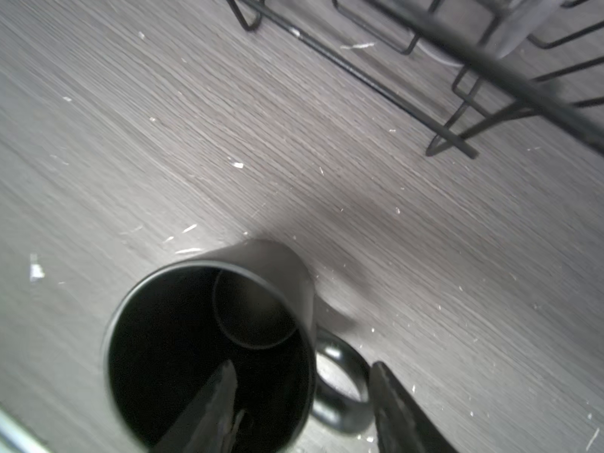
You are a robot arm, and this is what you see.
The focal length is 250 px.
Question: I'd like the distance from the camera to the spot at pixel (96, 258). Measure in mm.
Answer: I'd estimate 189 millimetres.

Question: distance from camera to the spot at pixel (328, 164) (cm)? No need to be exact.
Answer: It's about 18 centimetres away.

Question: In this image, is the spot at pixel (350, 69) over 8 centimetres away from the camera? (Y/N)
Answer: Y

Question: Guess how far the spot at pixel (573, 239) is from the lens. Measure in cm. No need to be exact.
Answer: Approximately 17 centimetres.

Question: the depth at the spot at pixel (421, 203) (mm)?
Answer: Roughly 173 millimetres from the viewpoint.

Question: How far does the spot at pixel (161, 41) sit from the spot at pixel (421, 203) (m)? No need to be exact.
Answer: ~0.21 metres

